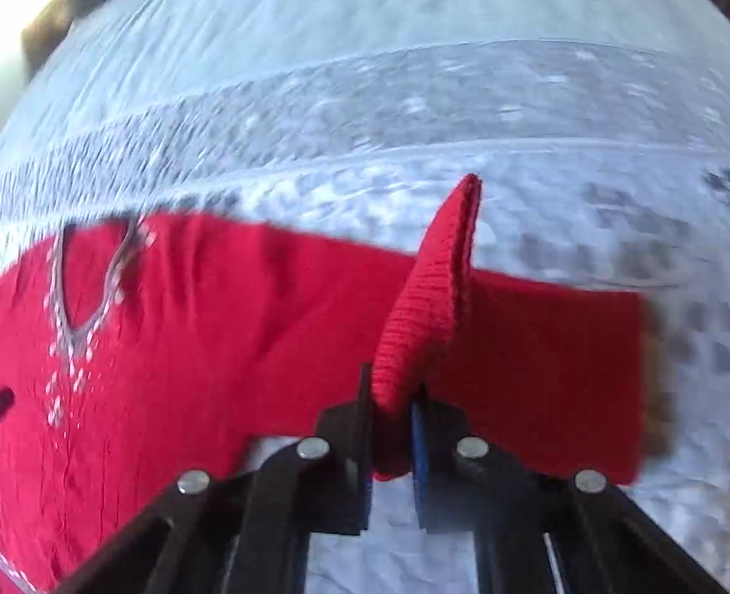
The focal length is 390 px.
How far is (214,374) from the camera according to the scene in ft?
0.83

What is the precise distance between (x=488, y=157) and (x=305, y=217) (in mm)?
144

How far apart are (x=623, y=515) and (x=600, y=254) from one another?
203 millimetres

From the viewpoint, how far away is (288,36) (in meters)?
0.40

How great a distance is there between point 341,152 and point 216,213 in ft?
0.39

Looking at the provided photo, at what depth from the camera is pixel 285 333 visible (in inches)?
9.84

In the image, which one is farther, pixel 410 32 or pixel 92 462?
pixel 410 32

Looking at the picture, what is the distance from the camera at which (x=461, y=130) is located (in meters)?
0.28

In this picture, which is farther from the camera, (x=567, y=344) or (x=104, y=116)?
(x=104, y=116)

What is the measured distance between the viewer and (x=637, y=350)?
18.4 centimetres

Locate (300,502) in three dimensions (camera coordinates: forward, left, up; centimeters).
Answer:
(6.5, 1.3, -3.9)

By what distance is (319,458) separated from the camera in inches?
2.91

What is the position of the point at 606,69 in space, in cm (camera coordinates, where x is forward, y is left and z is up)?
(26.3, -22.6, 21.6)

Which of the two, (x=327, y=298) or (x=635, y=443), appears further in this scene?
(x=327, y=298)

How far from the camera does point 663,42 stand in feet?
0.86

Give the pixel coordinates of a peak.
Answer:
[450,260]

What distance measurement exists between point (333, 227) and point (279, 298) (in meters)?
0.06

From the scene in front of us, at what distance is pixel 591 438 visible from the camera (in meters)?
0.18
